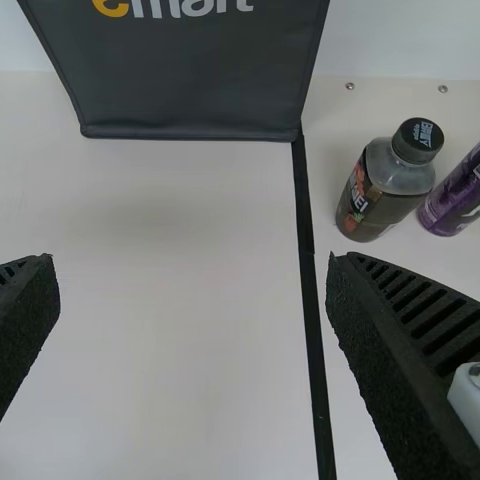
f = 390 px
<question>Please say whether the bottle is too wide for gripper fingers that open to 10 cm. Return a boolean.</question>
<answer>false</answer>
<question>To be centred horizontally in the shot, must the bottle move to the right or to the left?</question>
<answer>left</answer>
